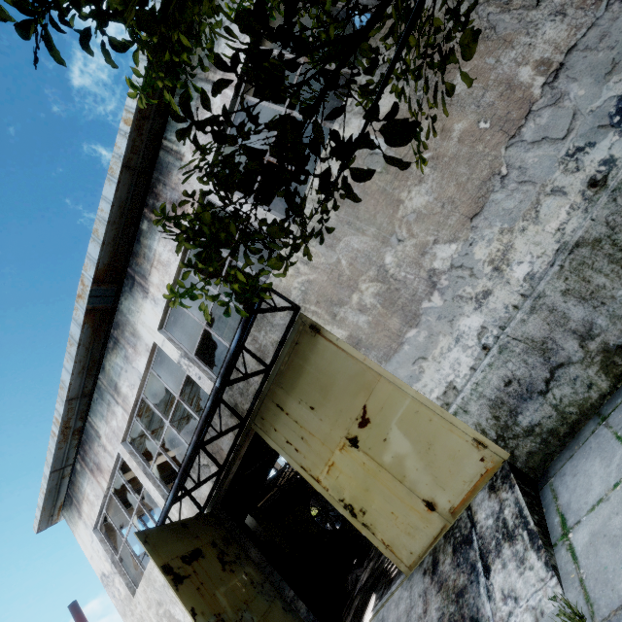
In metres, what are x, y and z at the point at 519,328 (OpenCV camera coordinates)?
(2.88, 0.23, 4.29)

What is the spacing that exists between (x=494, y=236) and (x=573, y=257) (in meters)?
0.95

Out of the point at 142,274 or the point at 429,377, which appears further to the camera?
the point at 142,274

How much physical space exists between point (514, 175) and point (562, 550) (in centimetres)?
435

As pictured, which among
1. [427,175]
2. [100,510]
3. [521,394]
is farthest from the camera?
[100,510]

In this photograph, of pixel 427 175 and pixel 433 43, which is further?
pixel 427 175

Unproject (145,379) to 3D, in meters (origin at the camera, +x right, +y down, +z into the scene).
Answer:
(-4.74, 1.96, 8.89)

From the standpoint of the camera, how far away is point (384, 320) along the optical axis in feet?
17.1

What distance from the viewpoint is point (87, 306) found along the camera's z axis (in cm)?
866

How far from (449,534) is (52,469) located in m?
12.4

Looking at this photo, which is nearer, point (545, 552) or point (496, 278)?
point (545, 552)

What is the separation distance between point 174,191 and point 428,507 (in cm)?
843

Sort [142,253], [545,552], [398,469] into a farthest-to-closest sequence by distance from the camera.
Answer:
[142,253] → [398,469] → [545,552]

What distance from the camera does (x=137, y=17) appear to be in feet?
9.74

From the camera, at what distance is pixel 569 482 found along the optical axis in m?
3.59

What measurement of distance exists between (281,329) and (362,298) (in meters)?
1.83

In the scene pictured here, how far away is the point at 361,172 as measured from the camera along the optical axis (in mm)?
2643

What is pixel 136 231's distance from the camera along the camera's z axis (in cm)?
860

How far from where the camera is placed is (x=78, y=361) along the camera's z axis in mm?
9250

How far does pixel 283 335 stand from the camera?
243 inches

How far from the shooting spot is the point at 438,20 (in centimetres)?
357

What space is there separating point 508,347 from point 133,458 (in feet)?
33.4

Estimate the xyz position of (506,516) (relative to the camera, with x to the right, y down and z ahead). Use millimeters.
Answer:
(2417, 2537, 3838)
